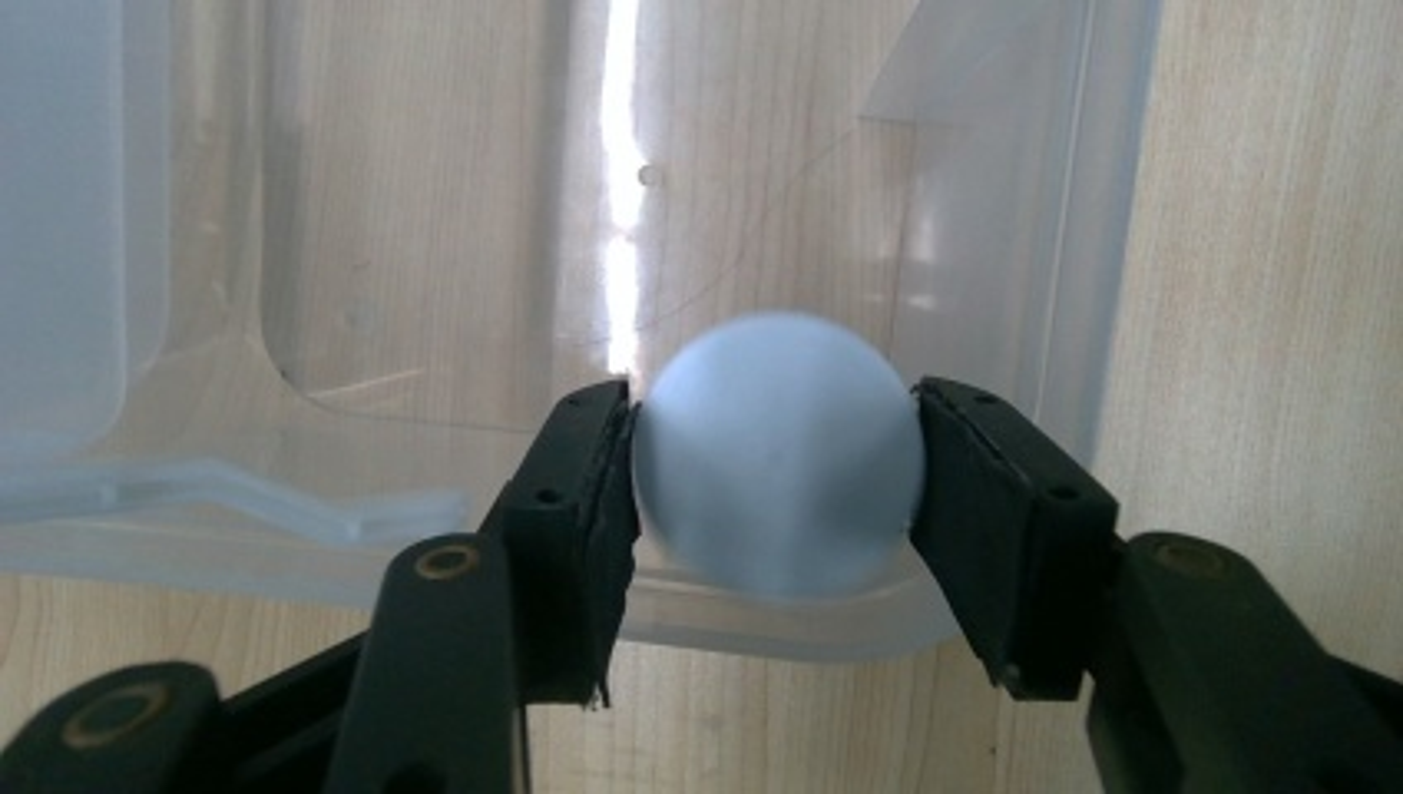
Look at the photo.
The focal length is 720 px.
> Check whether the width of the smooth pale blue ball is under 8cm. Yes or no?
yes
